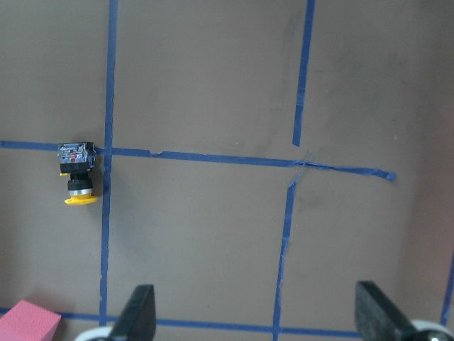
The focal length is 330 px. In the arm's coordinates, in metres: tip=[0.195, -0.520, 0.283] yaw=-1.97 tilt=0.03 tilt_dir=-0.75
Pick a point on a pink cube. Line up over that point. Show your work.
Pink cube: pixel (27, 322)
Going straight down, the gripper lands at: (237, 199)
Offset right in the image ≈ -0.275 m
Offset up in the image ≈ -0.150 m
Image right, in the arm's axes = (cos(yaw), sin(yaw)) = (cos(-1.97), sin(-1.97)) = (-0.389, -0.921)
Image up, in the arm's axes = (-sin(yaw), cos(yaw)) = (0.921, -0.389)
Move = offset right × image right + offset up × image up = -0.275 × (-0.389, -0.921) + (-0.150) × (0.921, -0.389) = (-0.031, 0.312) m
New position = tip + move = (0.195, -0.520) + (-0.031, 0.312) = (0.164, -0.208) m
Distance to move = √((-0.031)² + 0.312²) = 0.314 m
Lined up before moving (within 0.02 m)? 0.314 ≥ 0.02, so no
